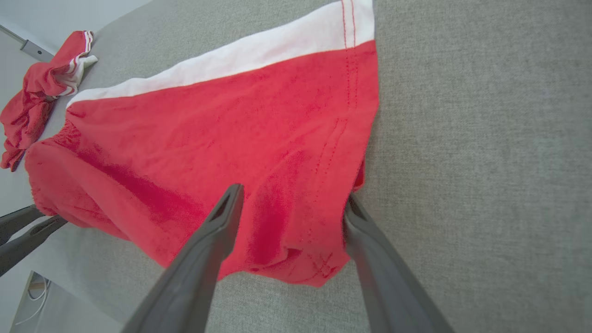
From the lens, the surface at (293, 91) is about 0.144 m away.
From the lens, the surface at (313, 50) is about 0.141 m away.
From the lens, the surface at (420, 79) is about 0.129 m away.
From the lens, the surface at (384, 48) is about 0.143 m away.
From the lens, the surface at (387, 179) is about 0.121 m away.
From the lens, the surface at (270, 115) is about 0.149 m away.
